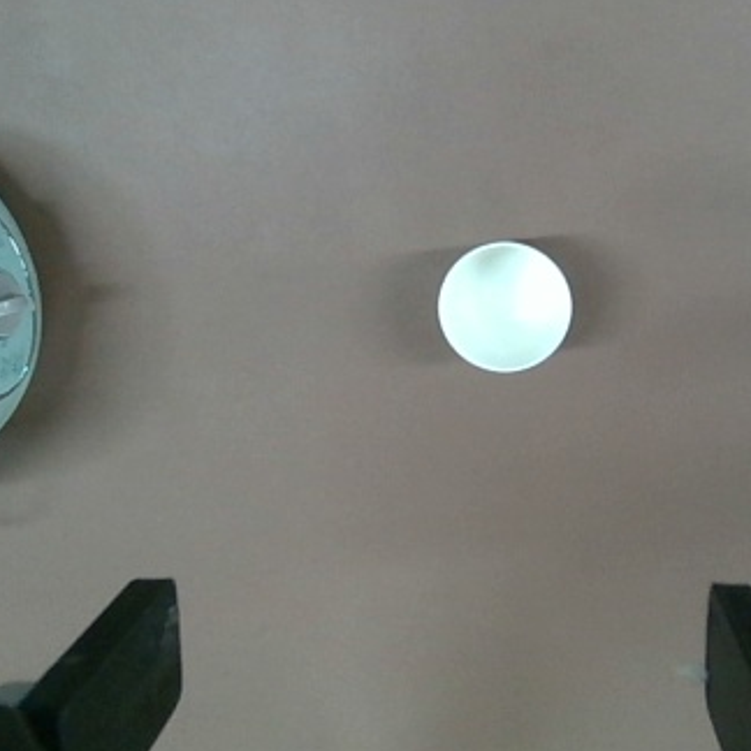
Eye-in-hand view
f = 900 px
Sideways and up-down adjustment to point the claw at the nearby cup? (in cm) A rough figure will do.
1 cm to the right and 2 cm up in the gripper's frame.

